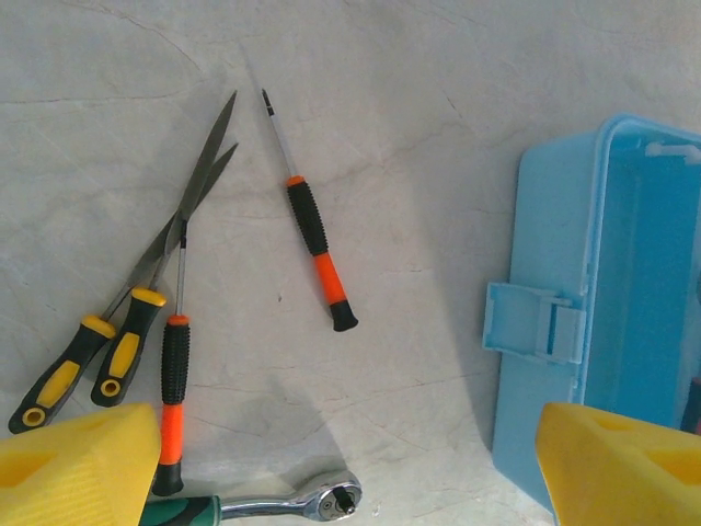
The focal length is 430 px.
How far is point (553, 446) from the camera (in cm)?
8.7
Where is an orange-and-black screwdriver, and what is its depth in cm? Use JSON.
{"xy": [305, 208], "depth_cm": 24.5}
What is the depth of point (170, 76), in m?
0.220
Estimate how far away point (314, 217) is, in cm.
24.7
